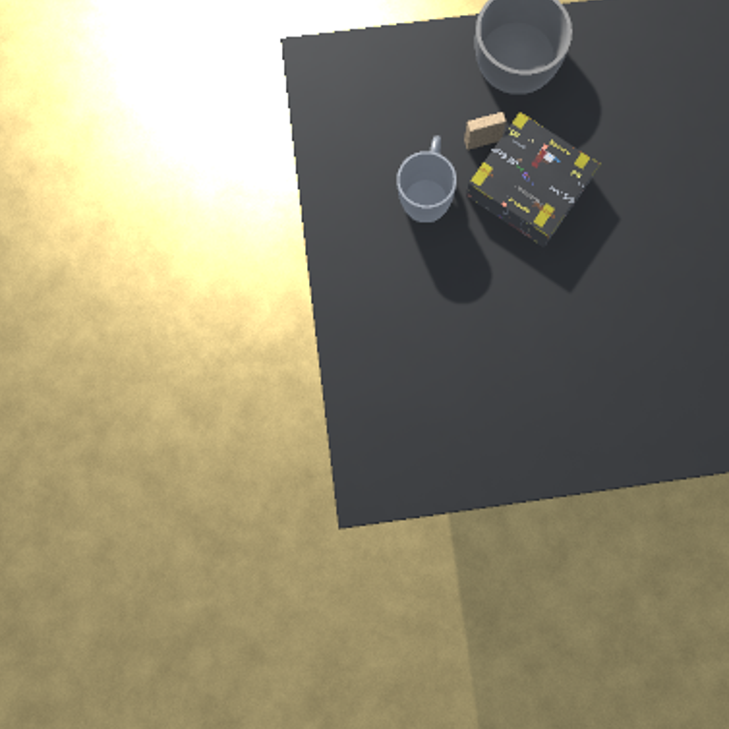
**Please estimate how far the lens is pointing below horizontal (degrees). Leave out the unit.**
82

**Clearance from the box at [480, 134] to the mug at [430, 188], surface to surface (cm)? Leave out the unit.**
3.6

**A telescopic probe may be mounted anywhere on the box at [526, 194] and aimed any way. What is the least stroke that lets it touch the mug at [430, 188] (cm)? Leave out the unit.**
1.8

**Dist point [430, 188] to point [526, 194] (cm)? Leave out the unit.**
12.7

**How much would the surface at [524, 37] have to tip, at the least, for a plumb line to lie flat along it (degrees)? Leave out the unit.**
90

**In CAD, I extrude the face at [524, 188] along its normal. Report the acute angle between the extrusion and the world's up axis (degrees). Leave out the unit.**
0

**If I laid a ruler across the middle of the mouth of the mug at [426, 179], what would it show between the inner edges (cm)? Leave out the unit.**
6.5

